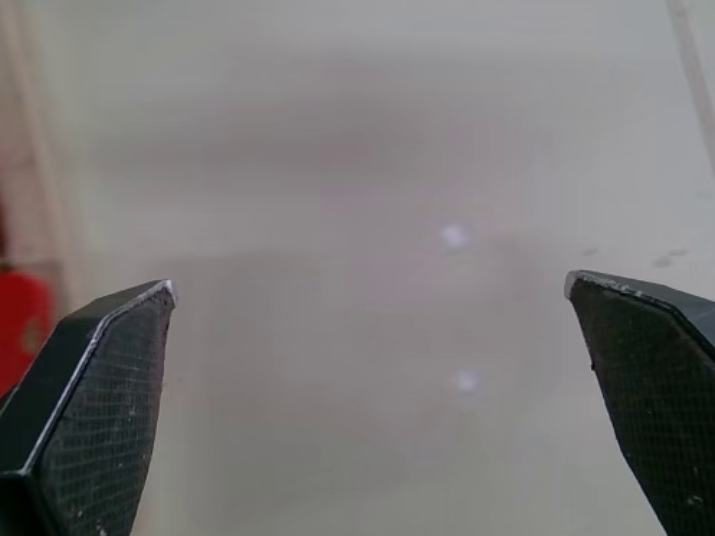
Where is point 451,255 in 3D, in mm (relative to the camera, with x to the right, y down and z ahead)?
(23, -3, 142)

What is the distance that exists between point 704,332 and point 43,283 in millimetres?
111

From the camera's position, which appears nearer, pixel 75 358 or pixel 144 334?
pixel 75 358

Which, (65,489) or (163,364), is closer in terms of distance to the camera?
(65,489)

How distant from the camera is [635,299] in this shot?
0.085 metres

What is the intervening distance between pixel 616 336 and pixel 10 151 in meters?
0.119

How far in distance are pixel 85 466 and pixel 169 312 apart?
51 mm

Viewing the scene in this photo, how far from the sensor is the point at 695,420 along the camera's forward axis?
0.072m

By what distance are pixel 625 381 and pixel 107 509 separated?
7.5 centimetres

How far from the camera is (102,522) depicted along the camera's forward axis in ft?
0.215

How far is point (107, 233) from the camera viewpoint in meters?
0.116

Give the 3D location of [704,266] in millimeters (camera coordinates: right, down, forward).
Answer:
(102, -1, 173)

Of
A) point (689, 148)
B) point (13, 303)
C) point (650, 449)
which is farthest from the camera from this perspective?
point (689, 148)

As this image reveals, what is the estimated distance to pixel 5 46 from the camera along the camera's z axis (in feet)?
0.376

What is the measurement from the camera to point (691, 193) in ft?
0.584

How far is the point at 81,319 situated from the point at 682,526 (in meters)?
0.082

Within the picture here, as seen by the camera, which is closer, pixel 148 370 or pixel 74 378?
pixel 74 378

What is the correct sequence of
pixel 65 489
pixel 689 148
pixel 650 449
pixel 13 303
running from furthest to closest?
pixel 689 148 > pixel 13 303 > pixel 650 449 > pixel 65 489

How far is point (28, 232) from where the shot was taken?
0.355ft

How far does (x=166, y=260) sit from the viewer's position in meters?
0.118

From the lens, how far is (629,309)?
0.282 ft

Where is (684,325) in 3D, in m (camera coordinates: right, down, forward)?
(0.042, 0.007, 0.075)
